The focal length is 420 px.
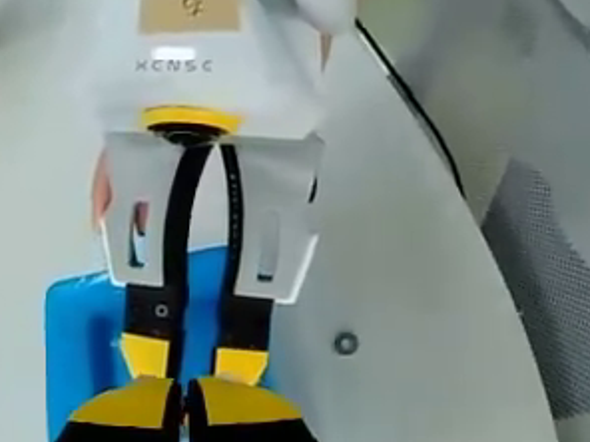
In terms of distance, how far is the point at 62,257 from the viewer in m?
0.29

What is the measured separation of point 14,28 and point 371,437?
708 mm

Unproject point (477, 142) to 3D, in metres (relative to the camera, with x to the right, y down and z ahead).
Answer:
(0.165, -0.064, 0.346)

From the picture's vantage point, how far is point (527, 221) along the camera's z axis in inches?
12.18

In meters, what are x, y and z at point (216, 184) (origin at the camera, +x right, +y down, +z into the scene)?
(-0.063, -0.030, 0.335)

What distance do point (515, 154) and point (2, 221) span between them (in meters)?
0.45

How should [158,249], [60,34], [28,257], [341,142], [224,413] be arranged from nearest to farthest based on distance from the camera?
[224,413], [158,249], [28,257], [341,142], [60,34]

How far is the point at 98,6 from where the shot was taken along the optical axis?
20.51 inches

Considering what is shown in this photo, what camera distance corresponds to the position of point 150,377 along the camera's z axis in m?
0.11

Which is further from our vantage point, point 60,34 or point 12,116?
point 60,34

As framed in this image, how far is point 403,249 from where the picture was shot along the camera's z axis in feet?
0.99

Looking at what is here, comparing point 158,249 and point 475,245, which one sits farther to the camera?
point 475,245

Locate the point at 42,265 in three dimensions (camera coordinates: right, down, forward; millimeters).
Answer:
(-196, 39, 288)

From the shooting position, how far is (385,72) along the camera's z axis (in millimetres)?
412

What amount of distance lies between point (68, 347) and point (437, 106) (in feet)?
1.19

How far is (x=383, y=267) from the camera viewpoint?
29.5cm

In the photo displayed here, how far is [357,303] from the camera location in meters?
0.28

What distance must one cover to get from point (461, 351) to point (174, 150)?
226mm

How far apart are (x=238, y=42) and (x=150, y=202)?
0.276 feet

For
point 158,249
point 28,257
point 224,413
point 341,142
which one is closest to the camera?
point 224,413

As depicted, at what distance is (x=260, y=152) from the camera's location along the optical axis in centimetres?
15.6

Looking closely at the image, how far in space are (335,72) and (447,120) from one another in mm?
124

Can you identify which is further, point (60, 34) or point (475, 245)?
point (60, 34)
